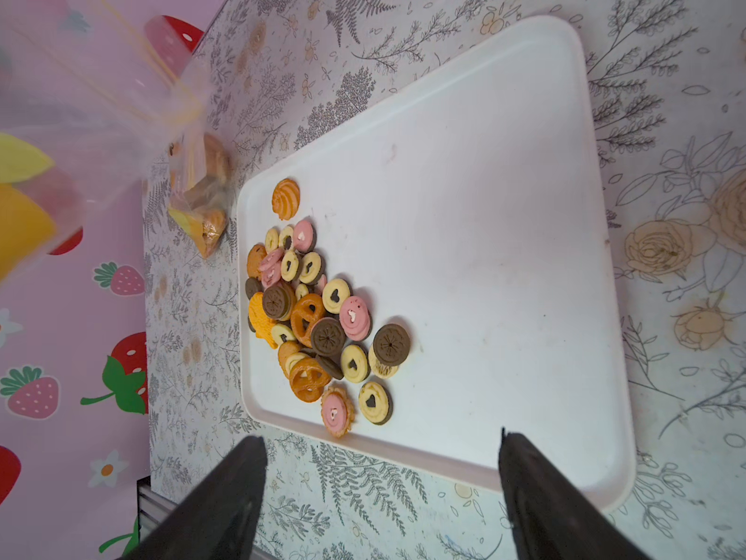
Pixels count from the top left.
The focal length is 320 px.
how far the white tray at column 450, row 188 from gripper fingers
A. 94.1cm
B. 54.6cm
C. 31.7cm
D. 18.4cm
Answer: D
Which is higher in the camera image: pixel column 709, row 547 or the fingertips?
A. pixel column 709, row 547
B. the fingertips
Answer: B
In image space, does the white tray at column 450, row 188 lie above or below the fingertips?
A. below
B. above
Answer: B
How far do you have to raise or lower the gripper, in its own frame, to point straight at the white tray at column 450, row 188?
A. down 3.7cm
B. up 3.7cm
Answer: B
